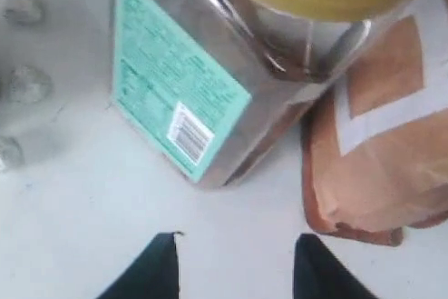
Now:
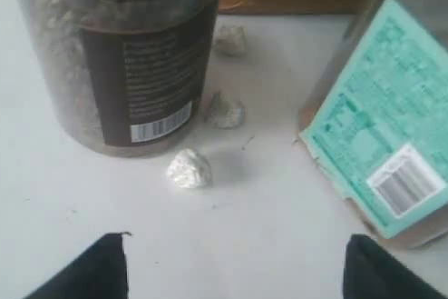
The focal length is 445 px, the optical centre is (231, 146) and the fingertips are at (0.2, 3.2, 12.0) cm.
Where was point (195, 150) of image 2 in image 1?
out of view
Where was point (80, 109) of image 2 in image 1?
out of view
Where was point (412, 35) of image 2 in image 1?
[147, 5]
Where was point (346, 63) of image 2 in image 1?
[114, 31]
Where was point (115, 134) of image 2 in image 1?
out of view
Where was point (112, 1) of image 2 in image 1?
out of view
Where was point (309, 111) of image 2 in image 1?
[109, 76]
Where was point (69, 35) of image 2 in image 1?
out of view
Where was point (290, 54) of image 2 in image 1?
[94, 14]
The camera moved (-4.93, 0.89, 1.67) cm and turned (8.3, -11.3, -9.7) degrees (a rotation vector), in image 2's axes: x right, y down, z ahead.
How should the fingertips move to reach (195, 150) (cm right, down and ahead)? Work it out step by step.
In image 1: out of view, so can't triangulate
Estimated depth ~ 22.0 cm
Right of the camera = (x - centre x) * depth / focal length = (195 - 231) * 22.0 / 445 = -1.8 cm
Down from the camera = (y - centre y) * depth / focal length = (150 - 146) * 22.0 / 445 = 0.2 cm
Offset = (right, down, depth) - fingertips = (-1.8, 0.2, 22.0) - (0.2, 3.2, 12.0) = (-2.0, -3.0, 10.0) cm
Between the fingers? no
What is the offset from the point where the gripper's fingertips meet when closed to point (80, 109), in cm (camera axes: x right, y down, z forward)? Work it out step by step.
In image 1: out of view, so can't triangulate
Estimated depth ~ 17.8 cm
Right of the camera = (x - centre x) * depth / focal length = (80 - 231) * 17.8 / 445 = -6.0 cm
Down from the camera = (y - centre y) * depth / focal length = (109 - 146) * 17.8 / 445 = -1.5 cm
Offset = (right, down, depth) - fingertips = (-6.0, -1.5, 17.8) - (0.2, 3.2, 12.0) = (-6.2, -4.7, 5.8) cm
Between the fingers? no
